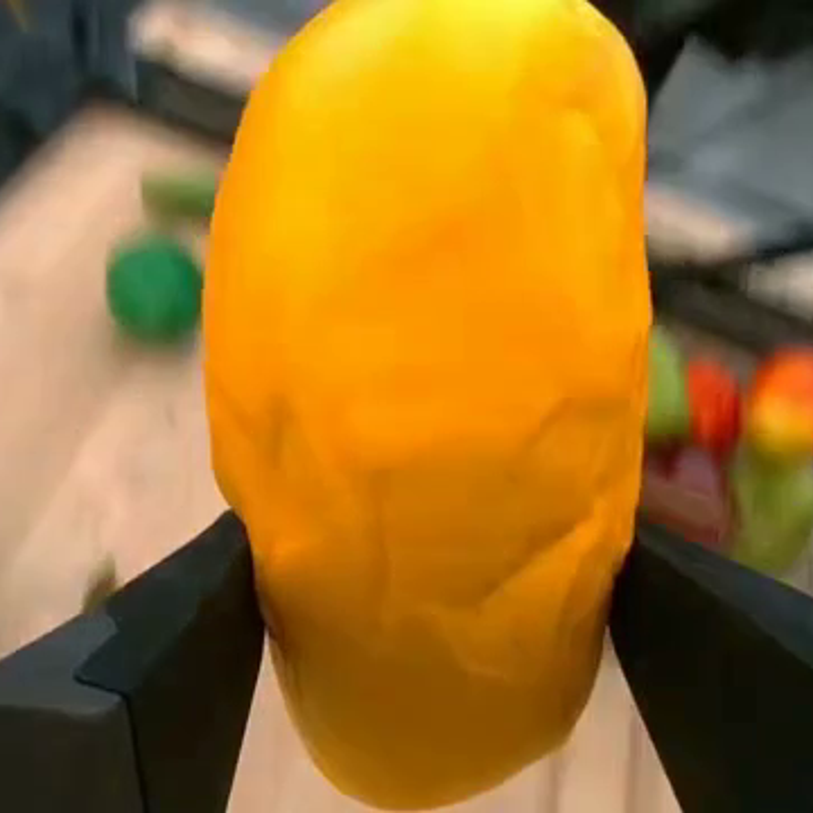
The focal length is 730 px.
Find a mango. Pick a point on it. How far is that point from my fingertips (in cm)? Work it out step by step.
Where the fingertips would meet: pixel (432, 541), depth ≈ 11.0 cm
Mango: pixel (425, 387), depth ≈ 7.6 cm
Ahead = object depth - fingertip depth = 7.6 - 11.0 = -3.4 cm
Right of the fingertips ≈ -0.4 cm
Down from the fingertips ≈ -2.2 cm
Distance = √(ahead² + right² + down²) = √((-3.4)² + (-0.4)² + (-2.2)²) = 4.1 cm
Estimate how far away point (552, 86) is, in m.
0.07
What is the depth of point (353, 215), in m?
0.07
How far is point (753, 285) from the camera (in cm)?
65.9
